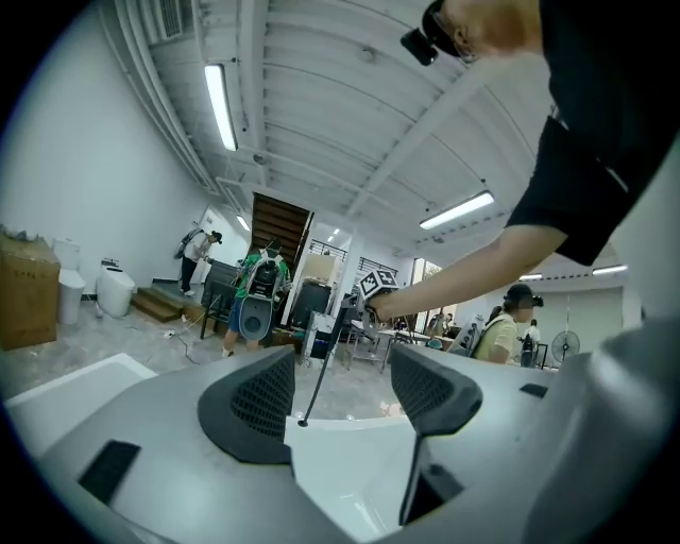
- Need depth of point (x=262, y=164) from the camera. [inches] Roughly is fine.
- 73 inches
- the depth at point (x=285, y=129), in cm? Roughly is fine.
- 161 centimetres
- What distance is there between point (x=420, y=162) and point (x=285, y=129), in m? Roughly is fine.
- 1.76 metres
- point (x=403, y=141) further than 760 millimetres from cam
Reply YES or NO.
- YES
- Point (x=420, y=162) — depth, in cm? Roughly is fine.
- 165 centimetres
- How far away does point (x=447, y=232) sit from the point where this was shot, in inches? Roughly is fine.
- 114 inches
